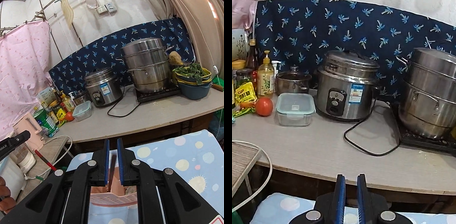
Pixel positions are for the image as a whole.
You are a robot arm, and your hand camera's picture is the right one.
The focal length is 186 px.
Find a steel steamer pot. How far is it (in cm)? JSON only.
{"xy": [438, 98], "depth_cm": 58.1}
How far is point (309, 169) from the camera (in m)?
0.492
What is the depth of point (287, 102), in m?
0.674
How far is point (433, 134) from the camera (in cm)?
66.8
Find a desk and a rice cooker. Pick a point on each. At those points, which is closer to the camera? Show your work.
Desk: pixel (320, 152), depth ≈ 56.6 cm
Rice cooker: pixel (348, 92), depth ≈ 68.0 cm
Comparison: 56.6 < 68.0
Closer: desk
